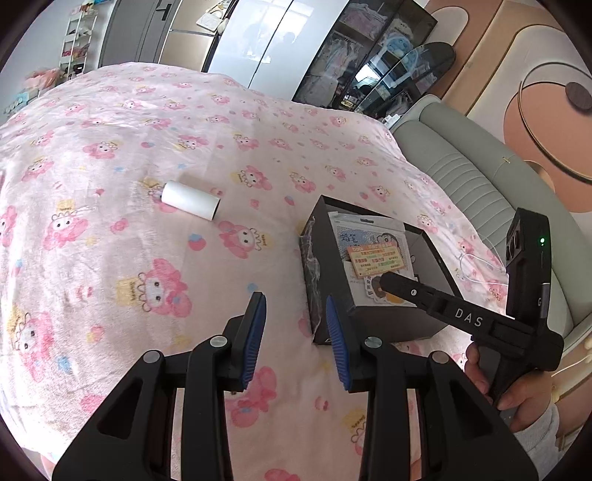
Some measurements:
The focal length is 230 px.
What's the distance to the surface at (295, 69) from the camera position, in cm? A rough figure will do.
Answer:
Around 149 cm.
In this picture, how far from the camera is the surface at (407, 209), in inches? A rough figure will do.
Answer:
Around 27 in.
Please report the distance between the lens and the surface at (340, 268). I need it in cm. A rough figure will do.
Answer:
Depth: 30 cm.
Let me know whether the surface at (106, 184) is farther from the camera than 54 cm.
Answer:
no
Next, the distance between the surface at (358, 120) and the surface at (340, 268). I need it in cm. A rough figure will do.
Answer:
I'd say 108 cm.
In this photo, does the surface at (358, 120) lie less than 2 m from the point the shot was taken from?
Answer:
yes
